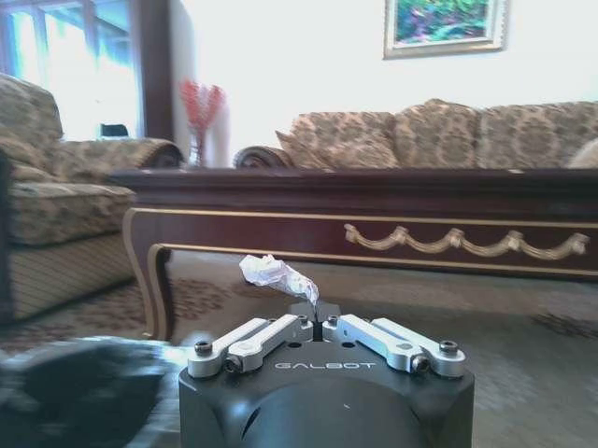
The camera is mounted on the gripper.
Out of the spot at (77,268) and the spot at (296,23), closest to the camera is the spot at (77,268).
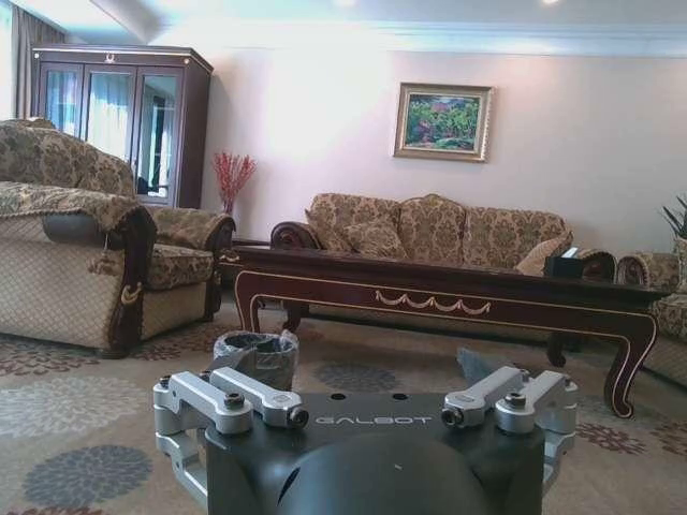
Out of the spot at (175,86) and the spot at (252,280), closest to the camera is the spot at (252,280).
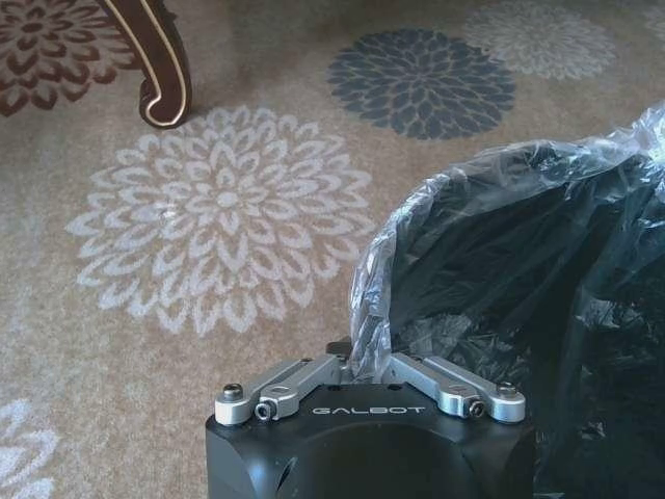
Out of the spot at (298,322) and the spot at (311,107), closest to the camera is the spot at (298,322).
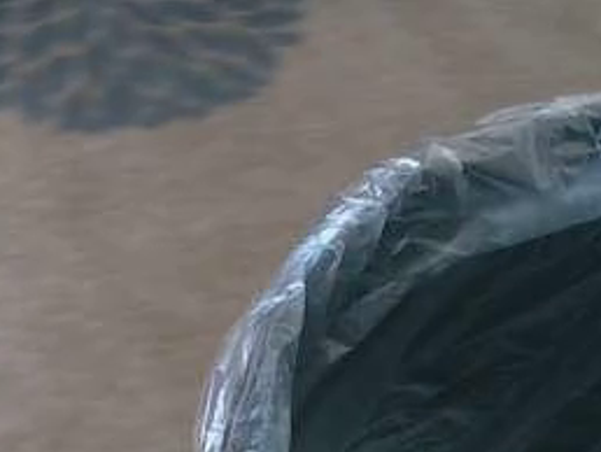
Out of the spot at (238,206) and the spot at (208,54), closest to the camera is the spot at (238,206).
